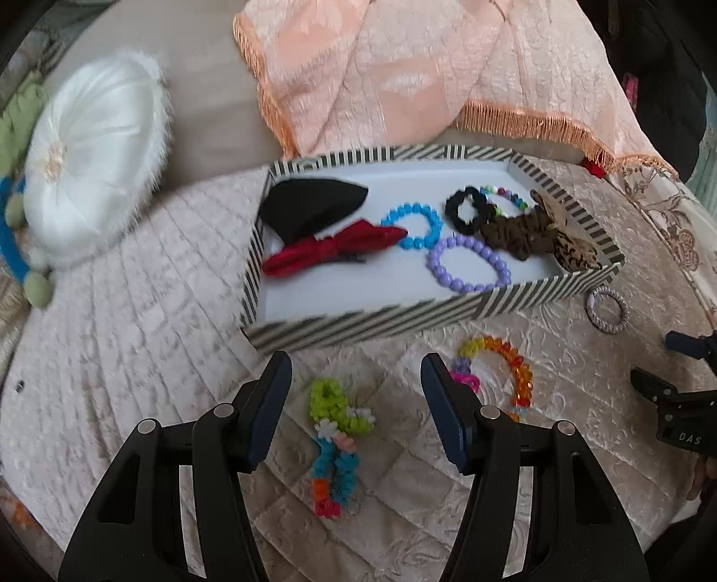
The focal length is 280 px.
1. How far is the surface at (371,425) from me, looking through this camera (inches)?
Roughly 5 in from the viewpoint.
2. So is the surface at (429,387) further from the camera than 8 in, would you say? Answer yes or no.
no
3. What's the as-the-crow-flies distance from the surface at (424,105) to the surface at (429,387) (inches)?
Best guess: 14 in.
